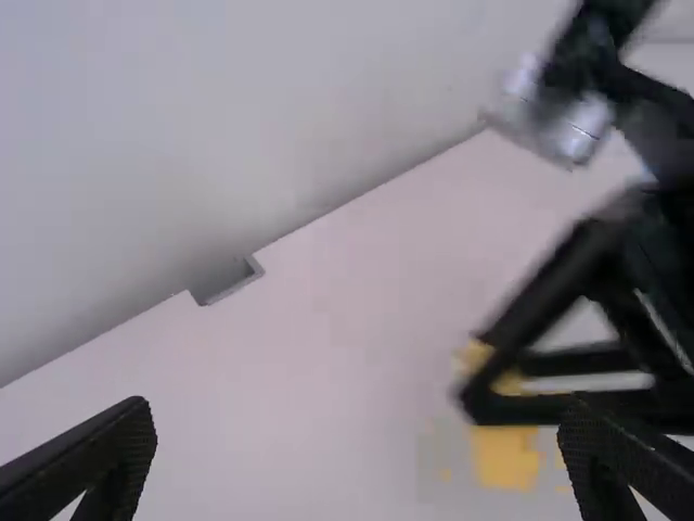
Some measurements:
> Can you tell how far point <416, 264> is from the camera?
around 39.7 cm
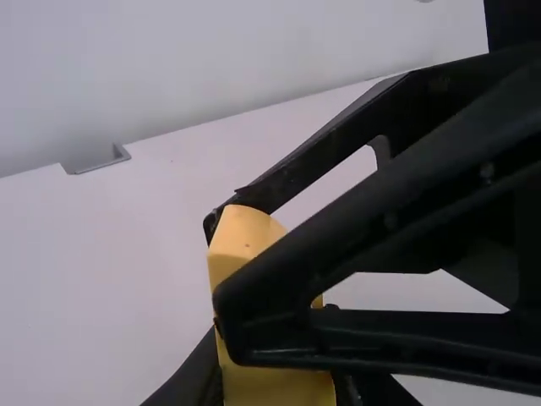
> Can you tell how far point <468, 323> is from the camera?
around 6.4 cm
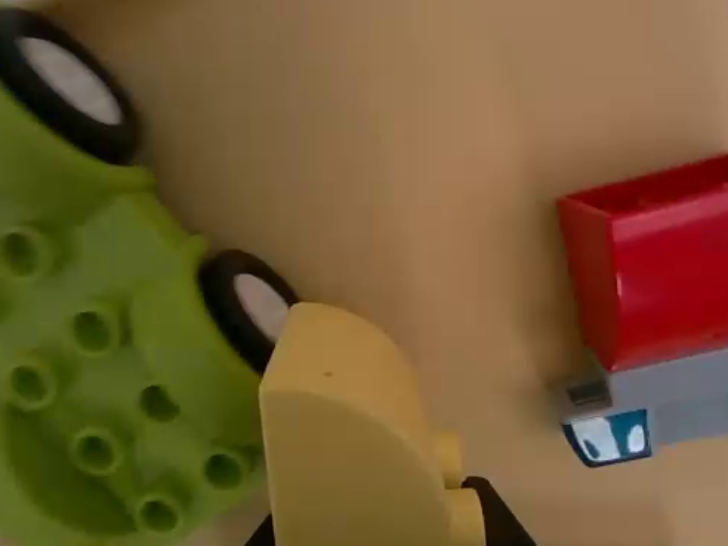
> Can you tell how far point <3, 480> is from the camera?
around 10.0 cm
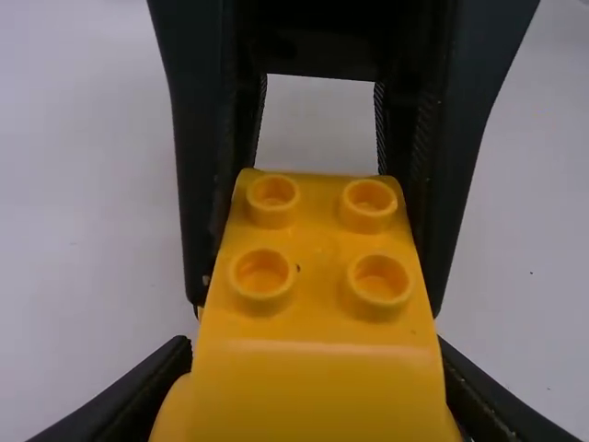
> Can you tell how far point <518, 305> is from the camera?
around 12.3 cm
